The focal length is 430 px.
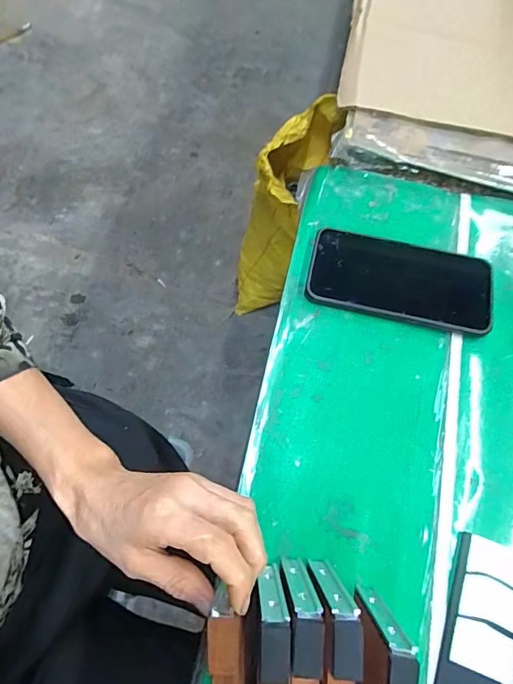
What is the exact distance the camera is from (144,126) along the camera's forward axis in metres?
1.366

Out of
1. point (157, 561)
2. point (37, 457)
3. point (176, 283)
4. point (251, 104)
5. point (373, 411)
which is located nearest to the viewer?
point (157, 561)

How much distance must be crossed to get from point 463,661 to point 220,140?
1.441m

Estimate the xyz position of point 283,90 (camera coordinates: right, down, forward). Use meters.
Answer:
(0.092, -0.863, 1.492)

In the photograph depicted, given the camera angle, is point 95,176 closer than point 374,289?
No

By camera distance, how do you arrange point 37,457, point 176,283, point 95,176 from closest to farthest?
point 37,457 < point 176,283 < point 95,176

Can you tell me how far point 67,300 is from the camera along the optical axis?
112.5 cm

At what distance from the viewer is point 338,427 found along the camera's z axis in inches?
13.67

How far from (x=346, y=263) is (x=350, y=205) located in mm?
78

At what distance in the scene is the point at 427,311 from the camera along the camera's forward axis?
37.6 centimetres

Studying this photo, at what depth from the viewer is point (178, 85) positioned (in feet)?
4.864

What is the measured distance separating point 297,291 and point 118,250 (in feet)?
2.976

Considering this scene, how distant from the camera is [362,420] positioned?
35.1 centimetres

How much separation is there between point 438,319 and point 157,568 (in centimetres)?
28.9

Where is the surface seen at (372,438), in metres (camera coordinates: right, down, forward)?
(0.093, 0.077, 0.346)

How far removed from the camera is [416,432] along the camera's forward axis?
0.347 metres

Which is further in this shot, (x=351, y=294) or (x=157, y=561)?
(x=351, y=294)

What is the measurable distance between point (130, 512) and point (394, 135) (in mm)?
446

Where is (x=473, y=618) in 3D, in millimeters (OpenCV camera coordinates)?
(149, 190, 298)

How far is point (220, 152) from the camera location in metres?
1.408

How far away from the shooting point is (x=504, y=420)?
35.5 cm

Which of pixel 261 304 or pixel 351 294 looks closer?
pixel 351 294

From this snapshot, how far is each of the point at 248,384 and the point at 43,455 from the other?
0.786 meters
